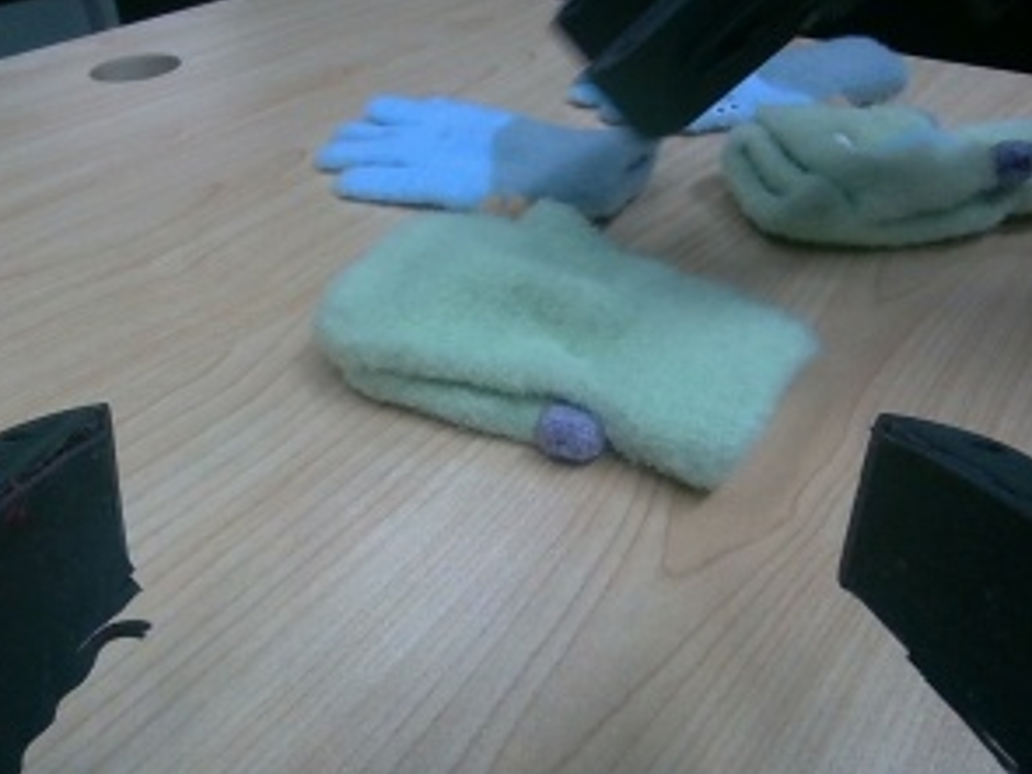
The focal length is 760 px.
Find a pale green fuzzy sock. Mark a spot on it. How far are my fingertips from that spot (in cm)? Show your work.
Where the fingertips would meet: pixel (477, 464), depth ≈ 11.4 cm
Pale green fuzzy sock: pixel (498, 316), depth ≈ 18.8 cm
Ahead = object depth − fingertip depth = 18.8 − 11.4 = 7.4 cm
Right of the fingertips ≈ 1.1 cm
Down from the fingertips ≈ -3.1 cm
Total distance = √(ahead² + right² + down²) = √(7.4² + 1.1² + (-3.1)²) = 8.1 cm
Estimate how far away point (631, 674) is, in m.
0.136
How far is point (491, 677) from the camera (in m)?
0.137
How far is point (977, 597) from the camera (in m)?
0.073
